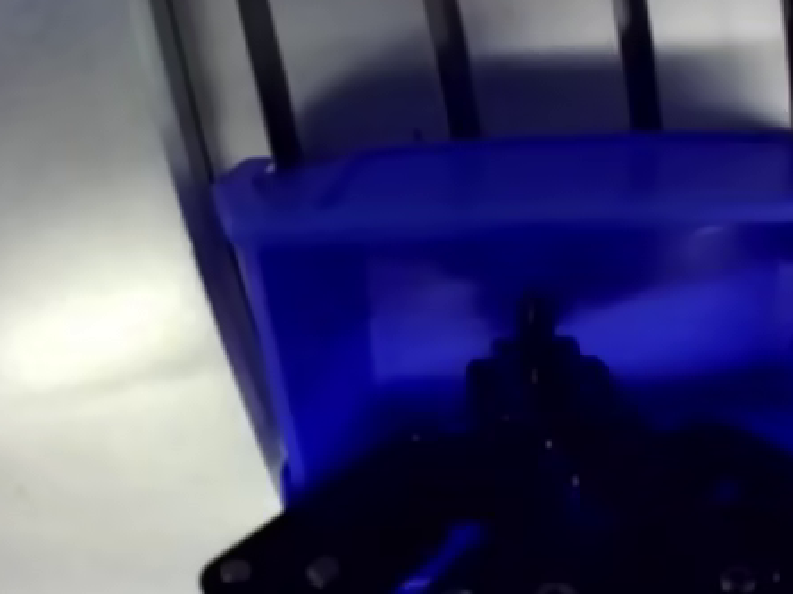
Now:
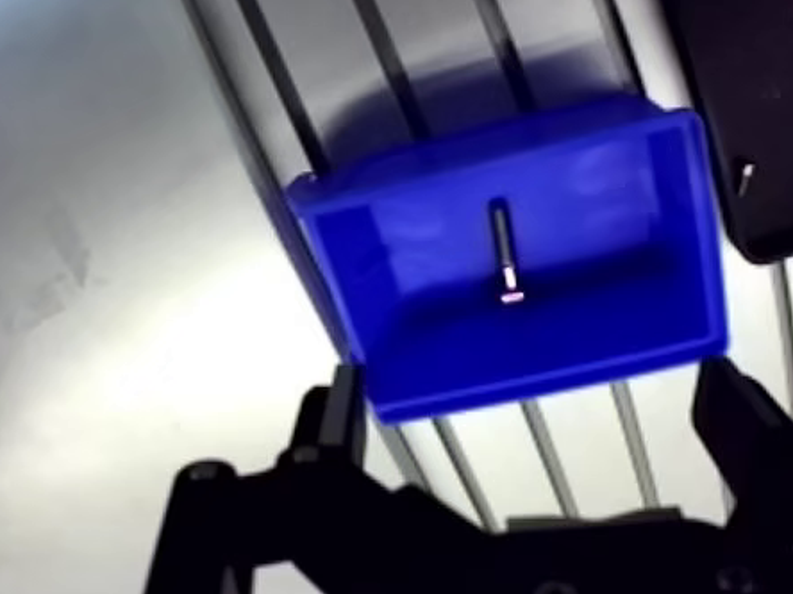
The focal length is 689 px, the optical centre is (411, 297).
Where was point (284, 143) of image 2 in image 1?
[234, 103]
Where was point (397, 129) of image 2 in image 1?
[427, 113]
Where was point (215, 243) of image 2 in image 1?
[96, 246]
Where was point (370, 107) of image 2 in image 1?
[390, 71]
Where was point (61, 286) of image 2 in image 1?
out of view
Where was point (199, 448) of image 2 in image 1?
[49, 526]
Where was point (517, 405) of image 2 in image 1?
hidden
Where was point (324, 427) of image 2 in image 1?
on the gripper
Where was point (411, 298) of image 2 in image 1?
[391, 388]
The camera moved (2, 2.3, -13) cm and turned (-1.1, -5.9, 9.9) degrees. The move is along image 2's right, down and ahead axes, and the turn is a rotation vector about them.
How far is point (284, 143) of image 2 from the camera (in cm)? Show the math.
Match in image 1: (234, 103)
Lens distortion: too large to triangulate
Depth by eye ~ 31.8 cm
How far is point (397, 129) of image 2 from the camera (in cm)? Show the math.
Match in image 1: (427, 113)
Lens distortion: small
Without the rotation = (427, 113) rotated by (1.1, 5.9, -9.9) degrees = (465, 92)
Shift in x = 465 - 397 = 68 px
Pixels from centre = 465 - 411 = 54 px
Depth = (focal length * move right - pixels from centre * move ahead) / shift = (689 * 2 - 54 * (-13)) / 68 = (1378 - (-702)) / 68 = 2080 / 68 = 30.6 cm
